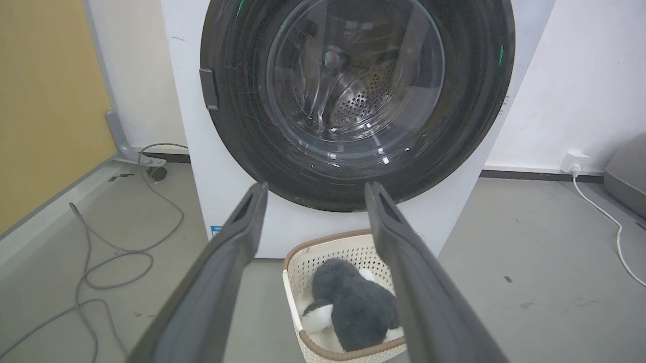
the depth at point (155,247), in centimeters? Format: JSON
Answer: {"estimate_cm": 68.8}
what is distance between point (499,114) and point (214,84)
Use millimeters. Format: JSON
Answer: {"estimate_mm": 509}
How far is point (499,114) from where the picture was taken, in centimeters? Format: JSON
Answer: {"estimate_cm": 45.6}
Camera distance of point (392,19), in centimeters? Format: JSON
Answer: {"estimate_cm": 39.6}
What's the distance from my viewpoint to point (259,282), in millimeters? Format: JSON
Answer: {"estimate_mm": 624}
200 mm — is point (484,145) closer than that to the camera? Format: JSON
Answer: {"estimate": false}
